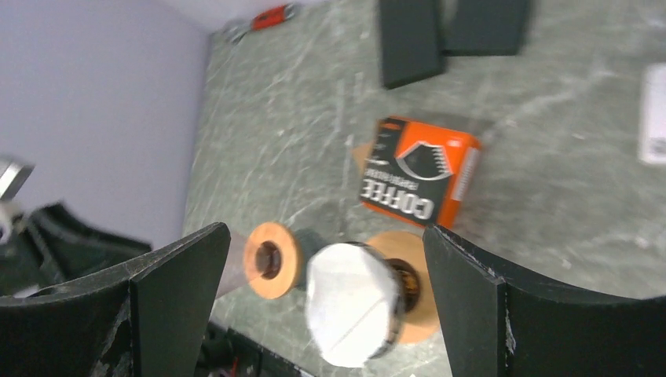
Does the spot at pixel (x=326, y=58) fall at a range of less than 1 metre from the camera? yes
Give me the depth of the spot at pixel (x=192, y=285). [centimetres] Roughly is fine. roughly 11 centimetres
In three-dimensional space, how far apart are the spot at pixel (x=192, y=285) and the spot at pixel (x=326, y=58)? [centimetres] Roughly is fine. roughly 62 centimetres
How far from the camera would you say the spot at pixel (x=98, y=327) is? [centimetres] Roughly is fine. roughly 7 centimetres
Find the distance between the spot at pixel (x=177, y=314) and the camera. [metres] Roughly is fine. roughly 0.10 metres
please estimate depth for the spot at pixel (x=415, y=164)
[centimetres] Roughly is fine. roughly 47 centimetres
